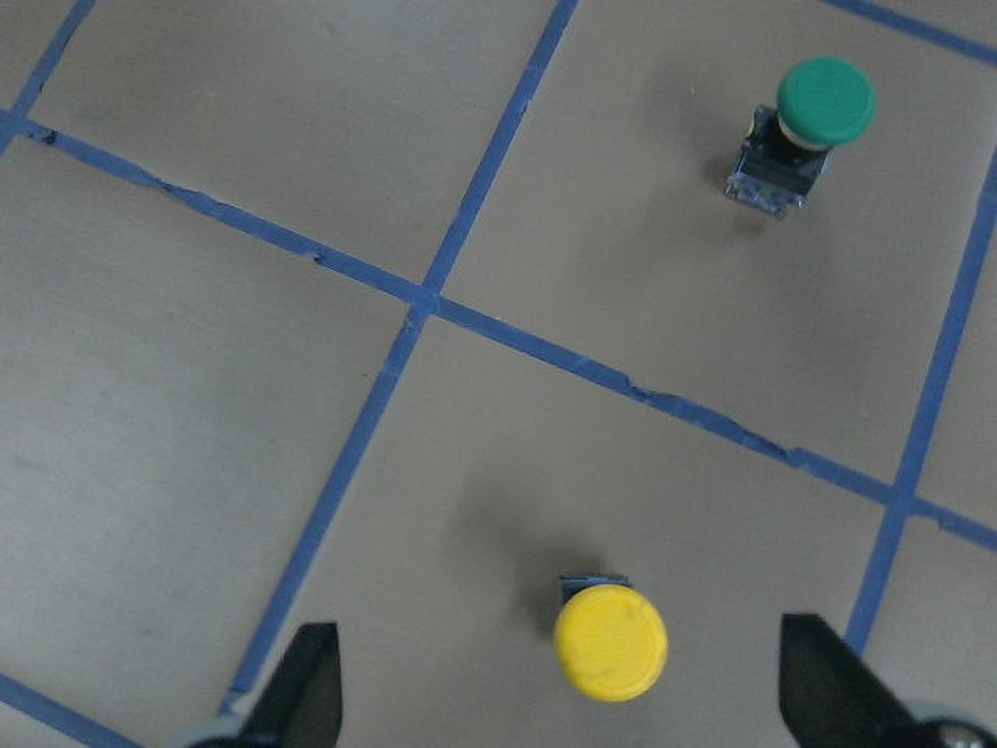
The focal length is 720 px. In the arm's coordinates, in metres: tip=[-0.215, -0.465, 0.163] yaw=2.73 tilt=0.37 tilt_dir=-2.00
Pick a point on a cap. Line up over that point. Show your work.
Cap: at (611, 638)
Going straight down, the gripper lands at: (530, 599)
Error right in the image ~ 0.025 m
Error up in the image ~ -0.010 m
Image right, in the arm's axes = (cos(yaw), sin(yaw)) = (cos(2.73), sin(2.73)) = (-0.916, 0.400)
Image up, in the arm's axes = (-sin(yaw), cos(yaw)) = (-0.400, -0.916)
Move = error right * image right + error up * image up = 0.025 * (-0.916, 0.400) + (-0.010) * (-0.400, -0.916) = (-0.019, 0.019) m
Goal = tip + move = (-0.215, -0.465) + (-0.019, 0.019) = (-0.234, -0.446) m
Distance to move = sqrt((-0.019)**2 + 0.019**2) = 0.027 m
Lined up before moving (within 0.02 m)? 0.027 >= 0.02, so no
